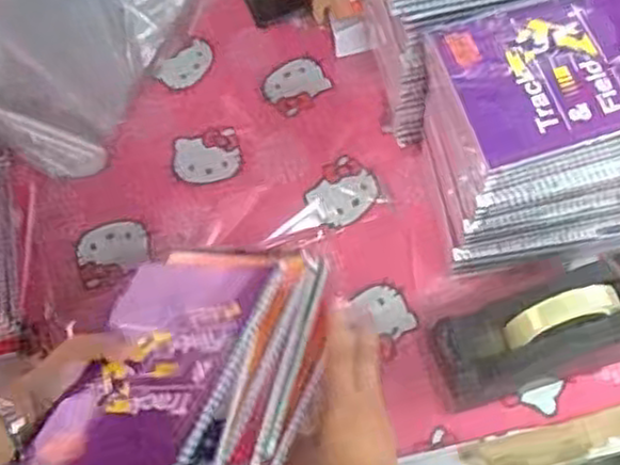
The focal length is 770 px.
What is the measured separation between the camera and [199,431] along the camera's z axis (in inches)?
21.49

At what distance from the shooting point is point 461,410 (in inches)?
29.23

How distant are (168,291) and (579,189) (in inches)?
14.78

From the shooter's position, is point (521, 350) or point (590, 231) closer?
point (521, 350)

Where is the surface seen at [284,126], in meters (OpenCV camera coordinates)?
(-0.030, -0.127, 0.915)

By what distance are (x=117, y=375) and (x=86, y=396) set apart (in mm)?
27

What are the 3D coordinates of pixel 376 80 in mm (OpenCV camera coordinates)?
(79, -182, 906)

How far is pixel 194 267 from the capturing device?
0.695 metres

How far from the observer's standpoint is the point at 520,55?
64.0cm

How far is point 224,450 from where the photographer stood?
22.04 inches

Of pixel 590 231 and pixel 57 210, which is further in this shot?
pixel 57 210

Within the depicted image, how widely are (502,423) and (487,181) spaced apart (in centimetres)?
24.4

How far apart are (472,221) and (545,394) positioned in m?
0.187

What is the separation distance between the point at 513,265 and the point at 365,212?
0.172 metres

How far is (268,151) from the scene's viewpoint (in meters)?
0.899

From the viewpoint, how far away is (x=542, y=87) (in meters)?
0.628

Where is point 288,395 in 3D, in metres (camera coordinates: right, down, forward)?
(-0.016, 0.127, 0.618)

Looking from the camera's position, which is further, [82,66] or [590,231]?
[82,66]

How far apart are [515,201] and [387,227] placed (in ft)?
0.664

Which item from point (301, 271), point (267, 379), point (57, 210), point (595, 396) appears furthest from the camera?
point (57, 210)

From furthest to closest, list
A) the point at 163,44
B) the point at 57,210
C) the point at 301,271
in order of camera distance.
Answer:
the point at 163,44, the point at 57,210, the point at 301,271

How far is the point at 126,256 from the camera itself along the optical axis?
0.849m

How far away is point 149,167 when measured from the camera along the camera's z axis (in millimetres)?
902
